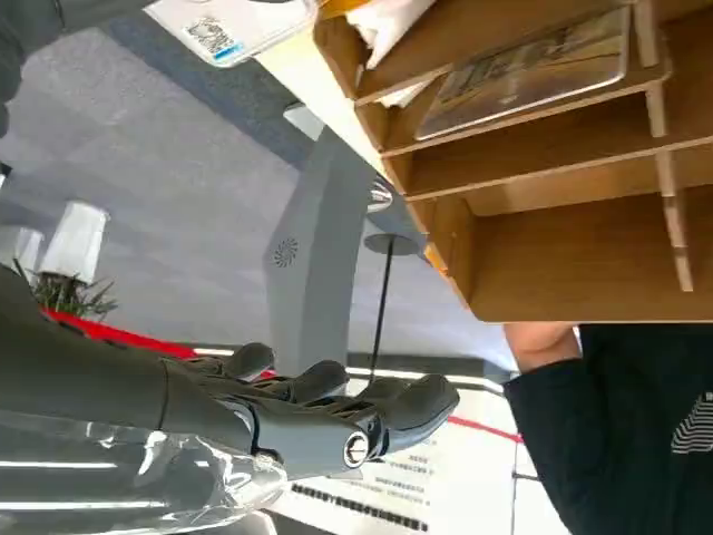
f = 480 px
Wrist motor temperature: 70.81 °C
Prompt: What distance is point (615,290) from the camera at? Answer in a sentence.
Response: Point (615,290) appears at a camera distance of 234mm.

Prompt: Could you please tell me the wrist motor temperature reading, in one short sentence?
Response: The wrist motor temperature is 70.81 °C.

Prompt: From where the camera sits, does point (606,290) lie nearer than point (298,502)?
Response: yes

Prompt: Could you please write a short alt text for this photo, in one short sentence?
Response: A dark robotic hand near a wooden shelf unit, seen upside down.

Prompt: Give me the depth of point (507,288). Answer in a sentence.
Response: The distance from the camera to point (507,288) is 264mm.

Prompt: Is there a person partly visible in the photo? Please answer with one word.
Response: Yes

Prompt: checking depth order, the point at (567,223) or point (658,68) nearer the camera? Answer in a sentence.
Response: The point at (567,223) and point (658,68) differ in depth, and the closer of them is point (658,68).

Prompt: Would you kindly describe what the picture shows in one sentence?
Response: The upside-down view shows a dark robotic hand on the left, a brown wooden unit with compartments at the upper right, and part of a person in a dark shirt, with a grey floor and white potted plants behind.

